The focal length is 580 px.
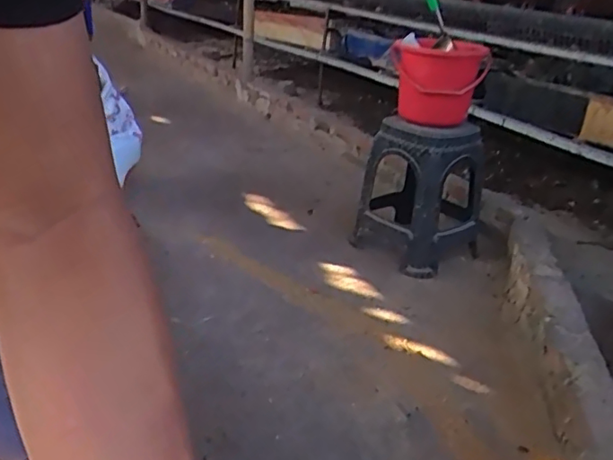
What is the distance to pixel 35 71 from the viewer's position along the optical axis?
0.223 metres

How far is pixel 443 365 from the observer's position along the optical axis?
5.010 feet

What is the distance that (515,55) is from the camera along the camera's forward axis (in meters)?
2.682

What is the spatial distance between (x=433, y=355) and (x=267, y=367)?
446mm

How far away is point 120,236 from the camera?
0.262 m

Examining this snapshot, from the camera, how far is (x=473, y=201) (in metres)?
2.063

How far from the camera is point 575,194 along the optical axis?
2.486 metres

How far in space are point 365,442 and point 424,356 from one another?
36.9 centimetres

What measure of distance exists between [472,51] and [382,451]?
1.191 meters

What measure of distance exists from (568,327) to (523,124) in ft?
4.130

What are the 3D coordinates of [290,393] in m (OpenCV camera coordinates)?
(-0.039, 0.397, 1.402)

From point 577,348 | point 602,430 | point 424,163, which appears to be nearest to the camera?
point 602,430

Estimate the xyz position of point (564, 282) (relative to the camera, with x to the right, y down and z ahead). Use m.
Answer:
(0.713, 0.145, 1.601)

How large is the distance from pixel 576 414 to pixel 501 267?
0.713m

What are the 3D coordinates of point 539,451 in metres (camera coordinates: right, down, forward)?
(0.512, 0.486, 1.269)

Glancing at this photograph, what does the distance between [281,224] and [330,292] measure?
0.497 metres

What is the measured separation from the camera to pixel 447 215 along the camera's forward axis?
2.122 m

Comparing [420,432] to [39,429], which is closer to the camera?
[39,429]

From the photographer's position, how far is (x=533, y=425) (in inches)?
52.17

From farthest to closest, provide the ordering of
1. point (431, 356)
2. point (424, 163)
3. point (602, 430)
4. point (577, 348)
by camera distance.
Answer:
point (424, 163) → point (431, 356) → point (577, 348) → point (602, 430)

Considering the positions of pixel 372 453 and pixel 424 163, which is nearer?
pixel 372 453

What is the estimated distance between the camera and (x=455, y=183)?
7.390ft

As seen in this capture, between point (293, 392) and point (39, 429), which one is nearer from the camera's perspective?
point (39, 429)
